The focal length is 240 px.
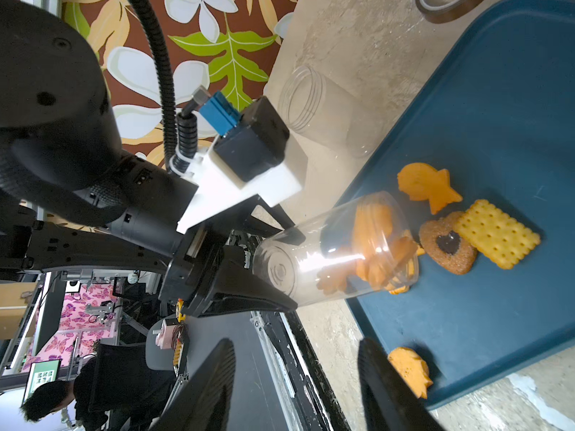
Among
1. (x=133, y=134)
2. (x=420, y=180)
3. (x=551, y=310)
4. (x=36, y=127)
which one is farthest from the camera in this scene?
(x=133, y=134)

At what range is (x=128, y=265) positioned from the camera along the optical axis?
15.37 inches

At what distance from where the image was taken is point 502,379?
0.184 m

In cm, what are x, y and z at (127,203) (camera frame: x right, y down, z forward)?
(-10.6, -0.7, 16.3)

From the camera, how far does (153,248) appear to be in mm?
180

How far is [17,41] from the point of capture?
102 millimetres

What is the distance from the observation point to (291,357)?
0.387 metres

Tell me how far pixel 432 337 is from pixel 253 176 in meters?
0.219

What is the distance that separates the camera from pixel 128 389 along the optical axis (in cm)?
209.1

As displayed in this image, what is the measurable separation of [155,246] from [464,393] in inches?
10.35

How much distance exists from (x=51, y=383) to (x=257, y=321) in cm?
298.7

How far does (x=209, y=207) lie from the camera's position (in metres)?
0.150

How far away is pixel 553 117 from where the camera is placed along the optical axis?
0.581 ft

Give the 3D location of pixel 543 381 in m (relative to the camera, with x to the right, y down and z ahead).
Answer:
(0.180, 0.109, 0.166)

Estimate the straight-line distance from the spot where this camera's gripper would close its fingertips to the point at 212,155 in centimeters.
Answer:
9.6

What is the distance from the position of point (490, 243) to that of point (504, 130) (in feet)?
0.304

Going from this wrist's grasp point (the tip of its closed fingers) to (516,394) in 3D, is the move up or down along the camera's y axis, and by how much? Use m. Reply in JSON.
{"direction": "down", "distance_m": 0.074}

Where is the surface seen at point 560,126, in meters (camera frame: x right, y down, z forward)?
(0.202, -0.061, 0.173)

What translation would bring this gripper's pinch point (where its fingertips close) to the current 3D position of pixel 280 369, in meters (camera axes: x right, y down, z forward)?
(-0.015, 0.189, 0.310)

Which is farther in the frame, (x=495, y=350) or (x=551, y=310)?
(x=495, y=350)

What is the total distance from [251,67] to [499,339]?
67.7 centimetres

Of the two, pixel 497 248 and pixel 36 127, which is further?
pixel 497 248

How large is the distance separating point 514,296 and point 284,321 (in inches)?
12.42

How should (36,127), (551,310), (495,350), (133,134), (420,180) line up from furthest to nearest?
1. (133,134)
2. (420,180)
3. (495,350)
4. (551,310)
5. (36,127)

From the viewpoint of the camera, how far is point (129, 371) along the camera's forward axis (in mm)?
2186

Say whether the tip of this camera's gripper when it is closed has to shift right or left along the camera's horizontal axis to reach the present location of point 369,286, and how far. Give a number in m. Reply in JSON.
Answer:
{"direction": "right", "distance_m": 0.056}

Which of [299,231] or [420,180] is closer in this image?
[299,231]
